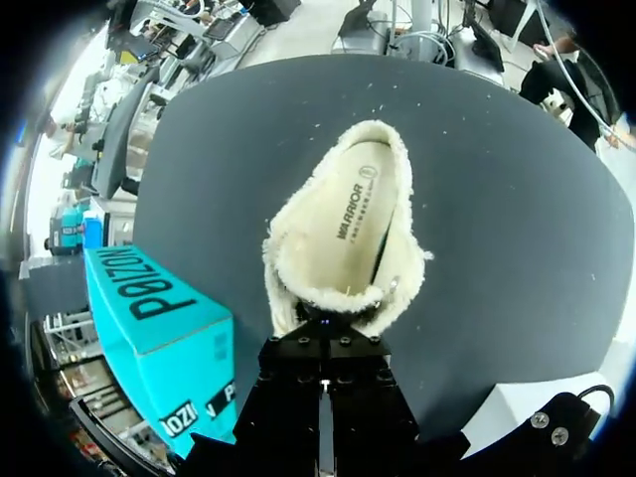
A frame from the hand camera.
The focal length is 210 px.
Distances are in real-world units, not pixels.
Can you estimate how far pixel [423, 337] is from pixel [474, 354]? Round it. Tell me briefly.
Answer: About 7 cm.
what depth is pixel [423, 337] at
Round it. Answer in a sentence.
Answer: It's 19 cm away.
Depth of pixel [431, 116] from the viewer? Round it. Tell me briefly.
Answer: Estimated at 18 cm.
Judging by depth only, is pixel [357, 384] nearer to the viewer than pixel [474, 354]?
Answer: yes
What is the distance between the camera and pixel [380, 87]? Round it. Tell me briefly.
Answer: Estimated at 19 cm.
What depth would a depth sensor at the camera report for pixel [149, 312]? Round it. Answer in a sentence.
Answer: It's roughly 18 cm from the lens.
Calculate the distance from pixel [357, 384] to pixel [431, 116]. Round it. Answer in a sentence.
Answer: That's roughly 24 cm.
